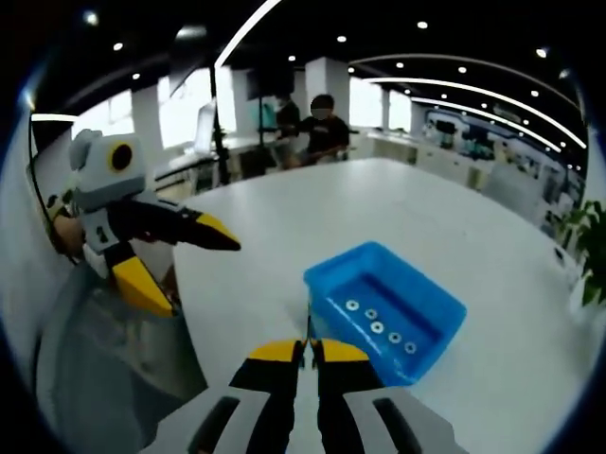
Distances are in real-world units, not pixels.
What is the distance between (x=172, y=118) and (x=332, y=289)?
4126mm

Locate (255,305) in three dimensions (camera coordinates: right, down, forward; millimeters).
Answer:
(-68, 86, 255)

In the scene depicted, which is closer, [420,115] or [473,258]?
[473,258]

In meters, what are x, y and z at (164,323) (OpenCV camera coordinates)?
(-0.190, 0.111, 0.204)

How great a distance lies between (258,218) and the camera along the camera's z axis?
0.458m

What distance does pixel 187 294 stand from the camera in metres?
0.264

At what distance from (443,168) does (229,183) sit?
2.353 metres

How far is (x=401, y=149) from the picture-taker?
2669 mm

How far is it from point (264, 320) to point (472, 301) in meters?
0.323

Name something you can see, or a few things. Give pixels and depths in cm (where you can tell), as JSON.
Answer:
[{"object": "blue container", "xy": [383, 321], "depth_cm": 22.5}, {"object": "white table", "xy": [492, 237]}]

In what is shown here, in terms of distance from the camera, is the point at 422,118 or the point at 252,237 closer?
the point at 252,237

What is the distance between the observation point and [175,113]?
2546 millimetres

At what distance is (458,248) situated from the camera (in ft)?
1.135

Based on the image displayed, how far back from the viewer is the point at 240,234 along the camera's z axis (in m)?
0.403

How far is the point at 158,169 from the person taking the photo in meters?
0.665

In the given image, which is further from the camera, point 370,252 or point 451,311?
point 370,252

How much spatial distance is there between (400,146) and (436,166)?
2.929 ft

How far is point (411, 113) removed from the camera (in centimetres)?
445.1
